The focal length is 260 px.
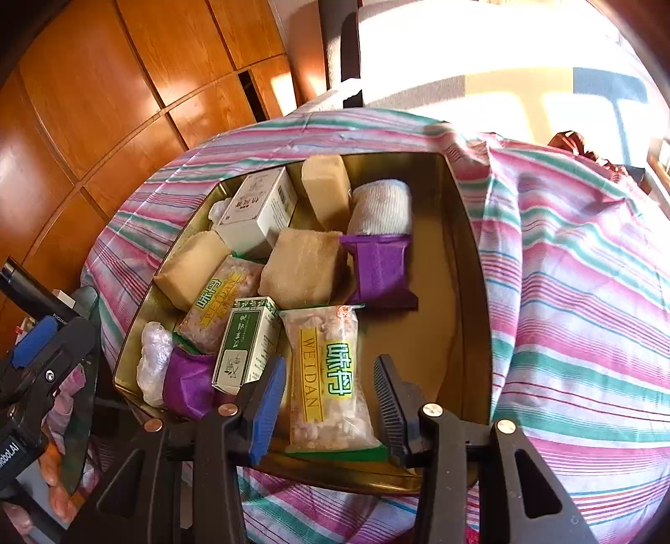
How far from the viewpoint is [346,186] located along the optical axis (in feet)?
0.742

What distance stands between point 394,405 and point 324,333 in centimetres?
8.2

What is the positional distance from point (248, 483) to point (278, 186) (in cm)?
27.2

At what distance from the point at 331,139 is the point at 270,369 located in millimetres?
403

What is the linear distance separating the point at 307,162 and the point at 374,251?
12.0 cm

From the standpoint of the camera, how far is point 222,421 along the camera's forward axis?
0.069 meters

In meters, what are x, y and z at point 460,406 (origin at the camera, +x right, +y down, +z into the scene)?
(0.088, 0.077, 0.144)

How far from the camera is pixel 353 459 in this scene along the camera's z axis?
12.8 centimetres

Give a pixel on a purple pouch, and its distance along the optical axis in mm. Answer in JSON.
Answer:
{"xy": [379, 270], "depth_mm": 179}

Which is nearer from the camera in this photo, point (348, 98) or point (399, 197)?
point (399, 197)

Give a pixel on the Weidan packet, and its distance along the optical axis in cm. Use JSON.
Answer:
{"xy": [331, 377], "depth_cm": 14.1}

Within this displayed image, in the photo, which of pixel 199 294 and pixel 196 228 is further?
pixel 196 228

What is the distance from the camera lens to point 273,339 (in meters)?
0.185

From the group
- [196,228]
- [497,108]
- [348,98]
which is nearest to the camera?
[196,228]

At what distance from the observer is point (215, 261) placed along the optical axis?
237 millimetres

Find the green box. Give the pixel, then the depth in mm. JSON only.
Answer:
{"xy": [247, 339], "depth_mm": 167}

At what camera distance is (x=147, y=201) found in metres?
0.482

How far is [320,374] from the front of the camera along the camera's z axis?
0.144 m

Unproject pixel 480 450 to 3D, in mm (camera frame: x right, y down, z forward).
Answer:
(48, 50, 60)

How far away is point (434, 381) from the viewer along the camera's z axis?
16.0 cm
